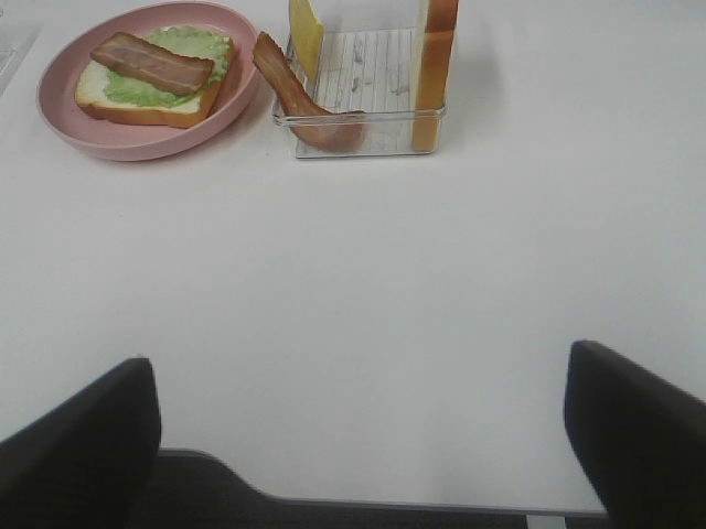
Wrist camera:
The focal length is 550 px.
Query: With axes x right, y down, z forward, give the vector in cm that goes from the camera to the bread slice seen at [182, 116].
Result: (-14.5, -10.9, 47.0)
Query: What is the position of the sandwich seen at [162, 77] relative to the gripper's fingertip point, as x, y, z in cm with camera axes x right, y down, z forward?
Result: (-16.9, -17.9, 37.0)
